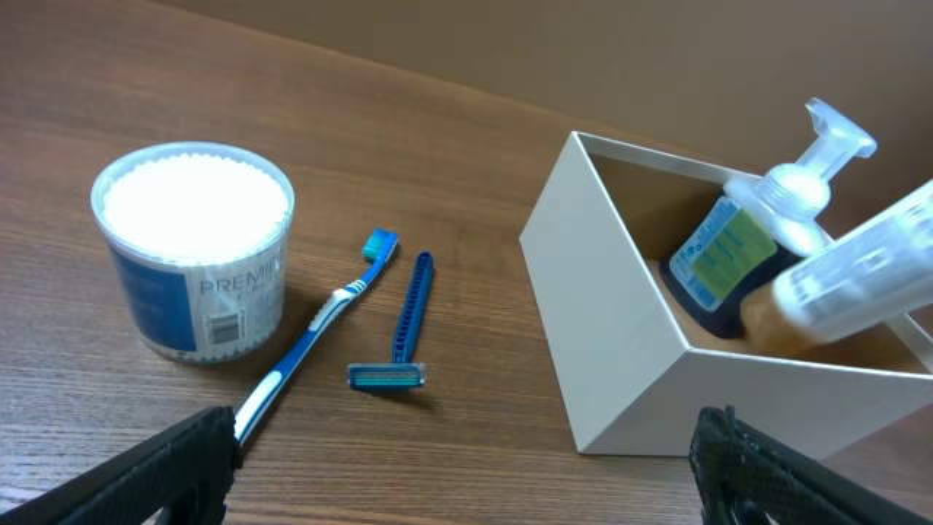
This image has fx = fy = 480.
Prompt: In a horizontally flipped copy of this photo, which side of the blue-and-white toothbrush near (384,239) would the white squeeze tube near (860,283) be on: left or right?
Response: left

Prompt: With x set to the blue-and-white toothbrush near (384,239)'s center column, would img[:, x:] contain the white squeeze tube near (860,283)'s center?
Response: yes

